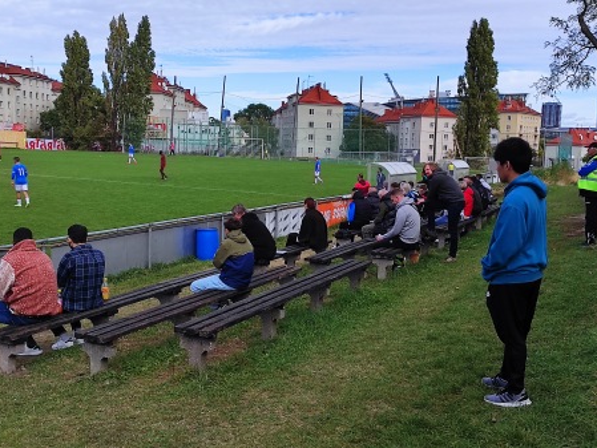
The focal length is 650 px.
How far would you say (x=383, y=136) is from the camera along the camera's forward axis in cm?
7326

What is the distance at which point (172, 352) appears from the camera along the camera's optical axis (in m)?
6.04

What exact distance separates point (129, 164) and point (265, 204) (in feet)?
80.6

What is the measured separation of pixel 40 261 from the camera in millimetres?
6181

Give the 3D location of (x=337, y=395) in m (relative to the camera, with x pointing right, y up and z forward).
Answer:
(0.28, -1.24, 4.68)

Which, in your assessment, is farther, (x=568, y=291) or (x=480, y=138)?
(x=480, y=138)

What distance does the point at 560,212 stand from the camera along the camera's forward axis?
16654mm

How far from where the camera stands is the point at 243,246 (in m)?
7.15

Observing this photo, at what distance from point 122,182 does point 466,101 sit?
34892 mm

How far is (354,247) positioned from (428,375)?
5107 mm

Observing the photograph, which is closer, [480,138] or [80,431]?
[80,431]

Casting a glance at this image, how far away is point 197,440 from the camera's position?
4.04 metres

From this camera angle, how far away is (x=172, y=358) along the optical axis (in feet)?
19.2

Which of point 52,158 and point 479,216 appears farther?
point 52,158

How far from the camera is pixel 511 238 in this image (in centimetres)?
400

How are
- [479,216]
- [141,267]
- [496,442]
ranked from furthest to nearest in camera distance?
1. [479,216]
2. [141,267]
3. [496,442]

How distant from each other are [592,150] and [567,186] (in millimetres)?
18637

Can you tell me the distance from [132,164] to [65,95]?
39.2m

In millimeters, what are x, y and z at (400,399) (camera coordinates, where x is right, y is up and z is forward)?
(712, -1221, 4484)

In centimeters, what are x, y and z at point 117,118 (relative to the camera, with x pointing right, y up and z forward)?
(-2121, 1235, 7732)

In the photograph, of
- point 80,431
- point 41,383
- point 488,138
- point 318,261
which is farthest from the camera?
point 488,138

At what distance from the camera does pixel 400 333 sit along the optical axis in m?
6.27

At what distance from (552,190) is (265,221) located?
597 inches
